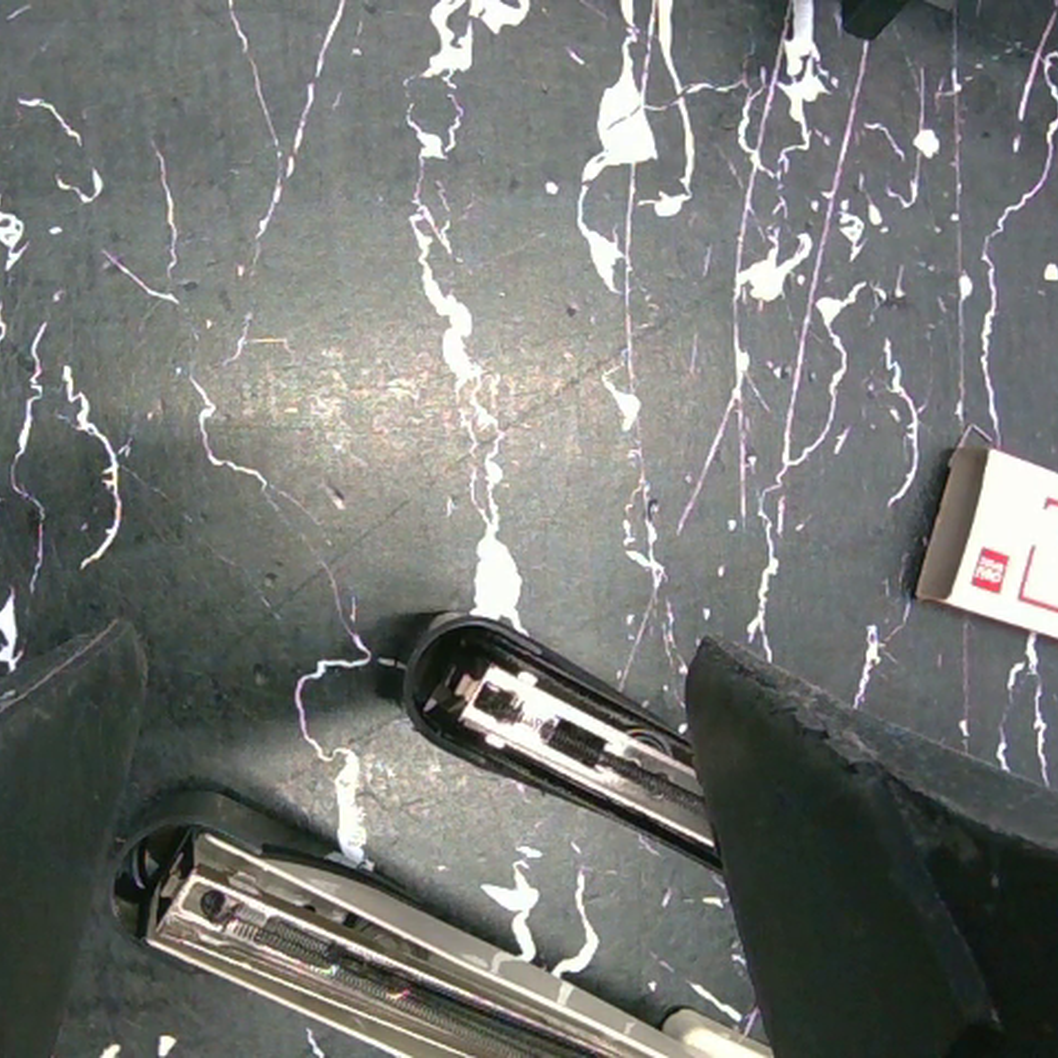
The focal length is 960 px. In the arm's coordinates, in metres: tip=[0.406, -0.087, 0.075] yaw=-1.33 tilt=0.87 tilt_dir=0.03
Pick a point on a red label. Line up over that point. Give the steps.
Red label: at (992, 563)
Going straight down, the gripper lands at: (344, 610)
Error right in the image ≈ 0.156 m
Error up in the image ≈ 0.009 m
Image right, in the arm's axes = (cos(yaw), sin(yaw)) = (cos(-1.33), sin(-1.33)) = (0.238, -0.971)
Image up, in the arm's axes = (-sin(yaw), cos(yaw)) = (0.971, 0.238)
Move = error right * image right + error up * image up = 0.156 * (0.238, -0.971) + 0.009 * (0.971, 0.238) = (0.046, -0.149) m
Goal = tip + move = (0.406, -0.087) + (0.046, -0.149) = (0.452, -0.236) m
Distance to move = sqrt(0.046^2 + (-0.149)^2) = 0.156 m
Already lined up (within 0.02 m)? 0.156 >= 0.02, so no
